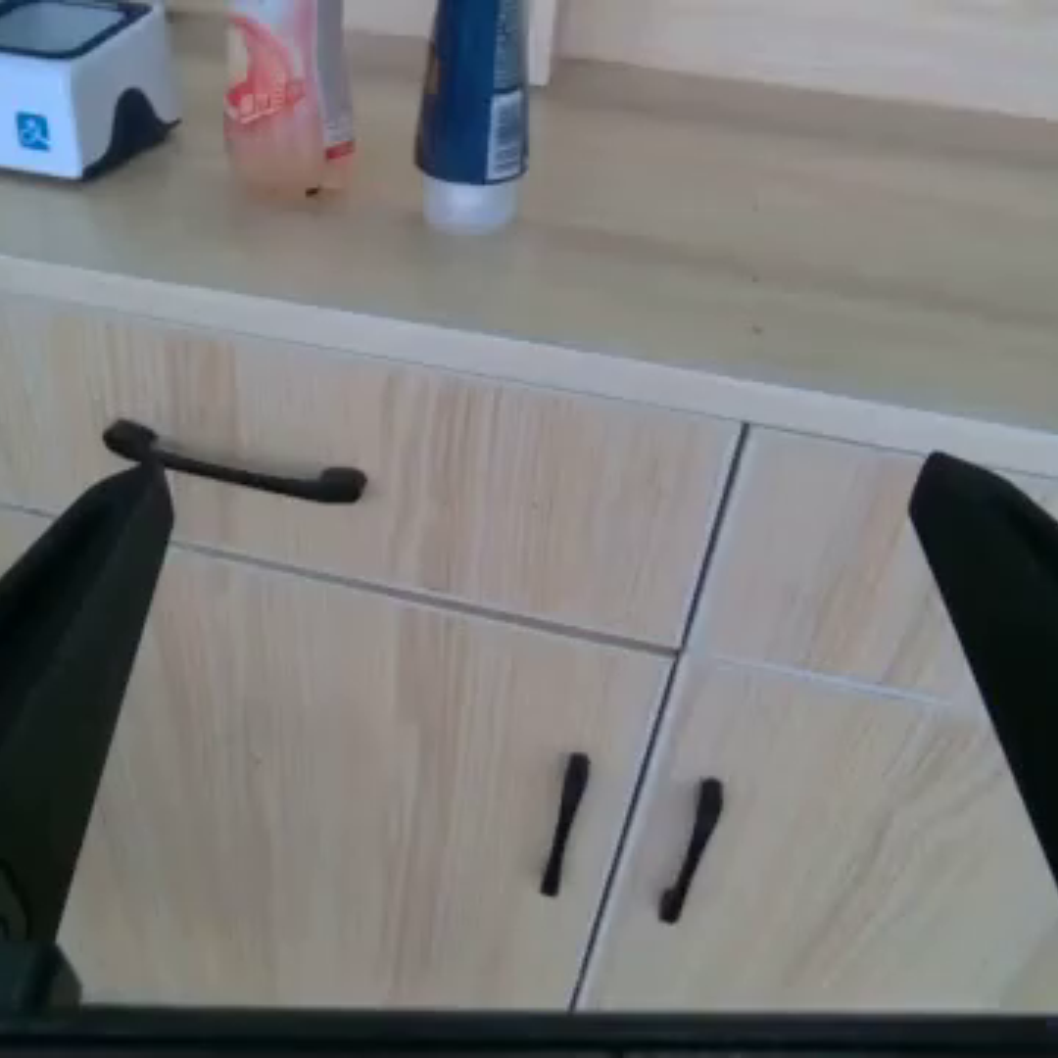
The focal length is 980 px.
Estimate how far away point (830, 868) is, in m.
0.584
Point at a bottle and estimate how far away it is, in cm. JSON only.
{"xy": [289, 77], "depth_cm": 46.8}
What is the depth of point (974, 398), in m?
0.412
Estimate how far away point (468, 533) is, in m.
0.472
